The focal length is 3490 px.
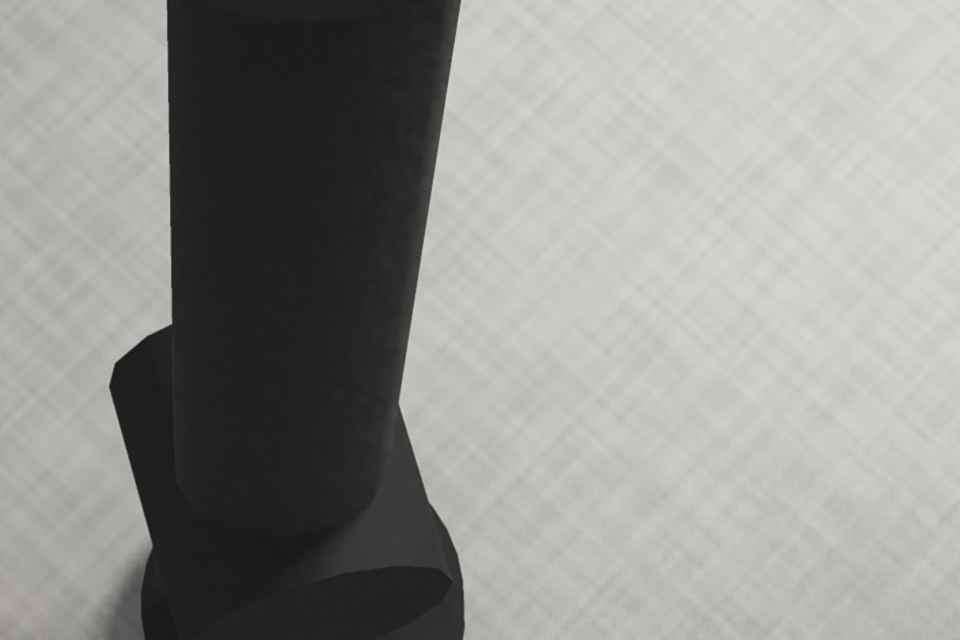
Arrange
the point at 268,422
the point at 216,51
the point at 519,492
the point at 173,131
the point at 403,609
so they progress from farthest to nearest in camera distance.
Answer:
the point at 519,492 > the point at 403,609 > the point at 268,422 > the point at 173,131 > the point at 216,51

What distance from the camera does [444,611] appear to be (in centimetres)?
126.6

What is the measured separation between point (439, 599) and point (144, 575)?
0.560 ft

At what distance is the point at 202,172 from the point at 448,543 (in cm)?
44.2

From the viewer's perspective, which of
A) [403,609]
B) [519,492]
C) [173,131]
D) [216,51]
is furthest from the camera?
[519,492]

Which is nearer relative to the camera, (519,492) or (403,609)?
(403,609)

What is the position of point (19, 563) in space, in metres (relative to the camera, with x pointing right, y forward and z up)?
(-0.173, 1.310, -0.092)

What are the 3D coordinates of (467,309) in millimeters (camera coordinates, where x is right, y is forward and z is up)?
(-5, 1344, 4)

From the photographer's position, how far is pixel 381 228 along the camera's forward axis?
2.881ft

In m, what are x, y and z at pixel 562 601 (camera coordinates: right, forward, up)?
(0.031, 1.303, -0.105)

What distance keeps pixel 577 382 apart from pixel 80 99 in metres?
0.229

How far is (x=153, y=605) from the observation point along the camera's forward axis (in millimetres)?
1267

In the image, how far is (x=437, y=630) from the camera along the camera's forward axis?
126.3cm

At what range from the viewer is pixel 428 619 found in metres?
1.265

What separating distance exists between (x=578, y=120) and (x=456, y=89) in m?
0.050

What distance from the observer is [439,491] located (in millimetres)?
1318

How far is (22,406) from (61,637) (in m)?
0.093

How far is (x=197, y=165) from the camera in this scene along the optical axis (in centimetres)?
85.6

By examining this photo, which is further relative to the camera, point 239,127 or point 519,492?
point 519,492

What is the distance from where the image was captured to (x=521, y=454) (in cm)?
132.3

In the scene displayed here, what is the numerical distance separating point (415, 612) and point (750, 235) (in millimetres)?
272

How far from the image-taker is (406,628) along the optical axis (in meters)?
1.264

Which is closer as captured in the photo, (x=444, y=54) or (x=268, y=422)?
(x=444, y=54)
